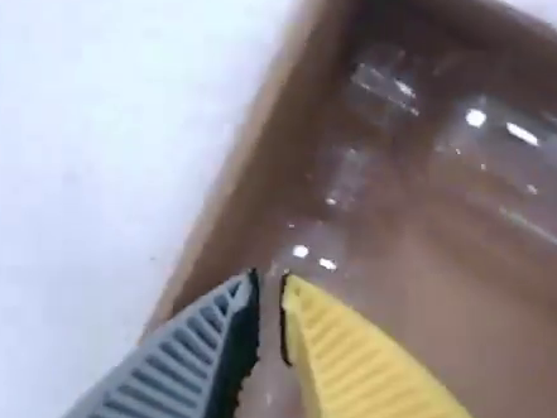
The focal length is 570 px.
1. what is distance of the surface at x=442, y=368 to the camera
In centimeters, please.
17.0 centimeters.
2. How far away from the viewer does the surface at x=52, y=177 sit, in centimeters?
18.5 centimeters.
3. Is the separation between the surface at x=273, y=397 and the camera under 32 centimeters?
Yes.
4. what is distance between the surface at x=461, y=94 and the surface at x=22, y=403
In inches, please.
7.1 inches.
